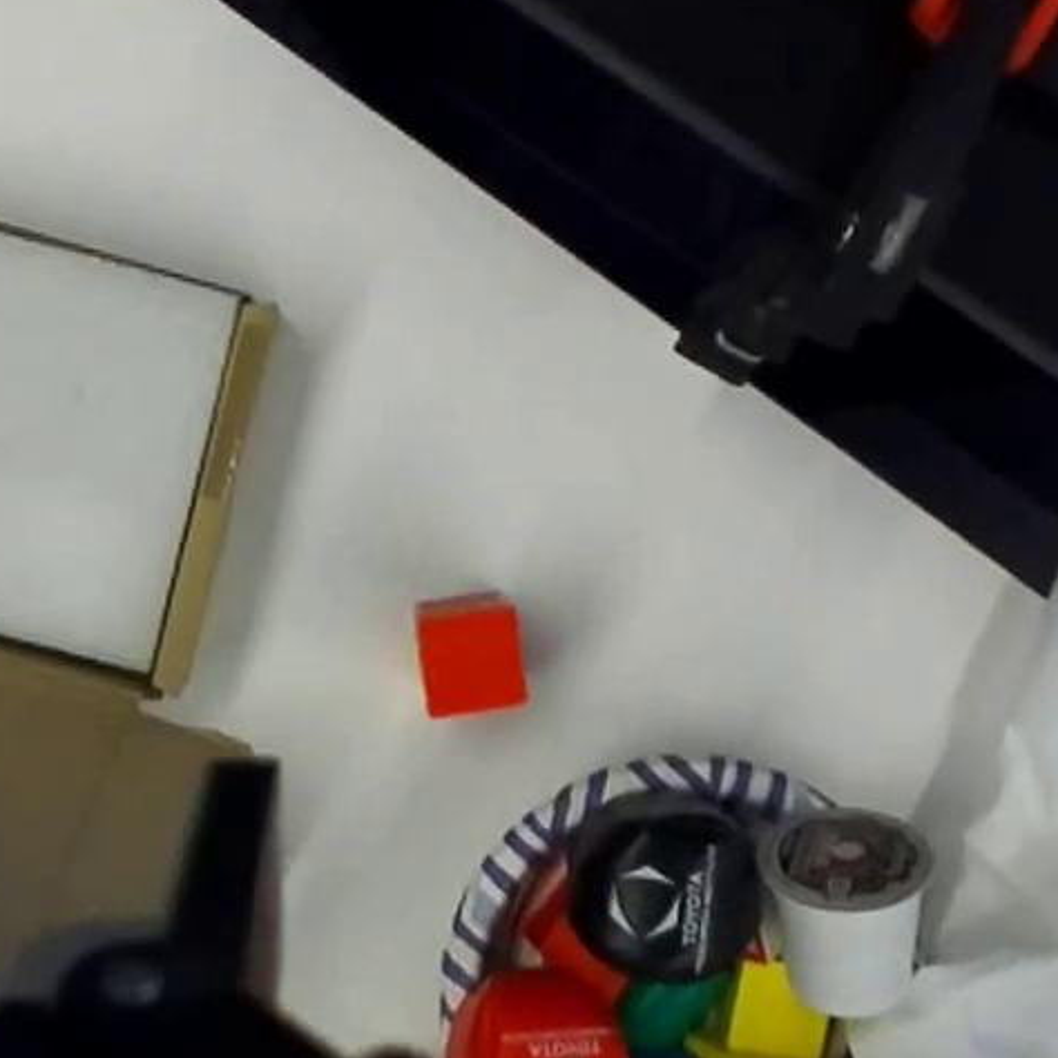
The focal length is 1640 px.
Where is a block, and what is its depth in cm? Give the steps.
Position in the image: (472, 646)
Edge pixels: (463, 596), (478, 713)
Span in the image = sqrt((478 - 463)^2 + (713 - 596)^2) = 118 px
Actual span ≈ 3.5 cm
Depth = focal length * actual span / span in the image = 1640 * 3.5 / 118 = 48.6 cm
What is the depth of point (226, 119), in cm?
51.2
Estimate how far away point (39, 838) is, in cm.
42.7
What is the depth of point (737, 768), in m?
0.505
